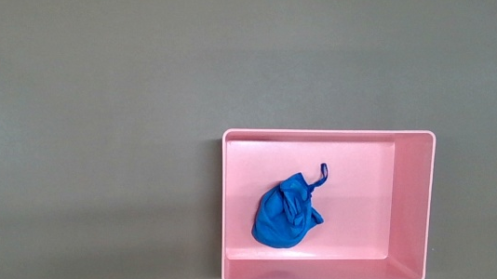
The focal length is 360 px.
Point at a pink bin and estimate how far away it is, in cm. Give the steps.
Location: (373, 201)
Edge pixels: (222, 207), (429, 207)
Span in pixels = 429 - 222 = 207 px
Physical span ~ 33.4 cm
Depth = focal length * physical span / span in pixels = 360 * 33.4 / 207 = 58.1 cm
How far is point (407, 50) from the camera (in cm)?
60.9
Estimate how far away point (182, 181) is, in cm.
63.6
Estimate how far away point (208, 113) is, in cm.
62.1
